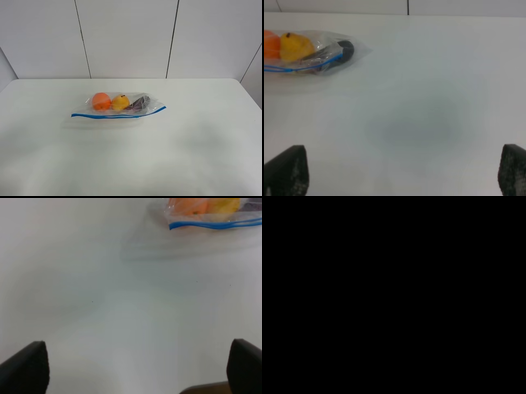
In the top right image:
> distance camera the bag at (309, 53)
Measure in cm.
53.9
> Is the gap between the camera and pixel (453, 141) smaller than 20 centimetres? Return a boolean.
False
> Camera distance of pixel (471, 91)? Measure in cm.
47.7
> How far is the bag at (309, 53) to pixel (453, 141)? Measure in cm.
35.3
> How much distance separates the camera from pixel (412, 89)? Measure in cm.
49.1
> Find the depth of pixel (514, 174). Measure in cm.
10.5
